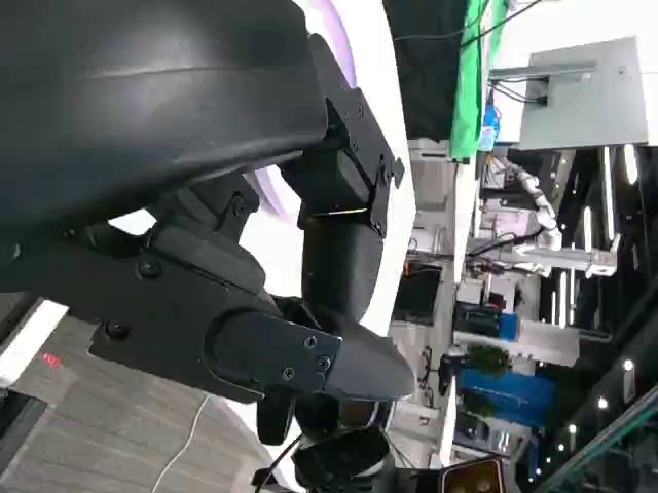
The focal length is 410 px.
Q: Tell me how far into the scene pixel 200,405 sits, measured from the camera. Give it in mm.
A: 1552
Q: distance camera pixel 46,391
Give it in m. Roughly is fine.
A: 1.00
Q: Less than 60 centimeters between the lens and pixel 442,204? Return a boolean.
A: false
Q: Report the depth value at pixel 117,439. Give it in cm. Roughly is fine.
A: 121
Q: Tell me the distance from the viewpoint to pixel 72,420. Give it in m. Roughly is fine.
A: 1.07
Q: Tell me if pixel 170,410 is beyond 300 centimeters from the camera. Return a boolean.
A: false
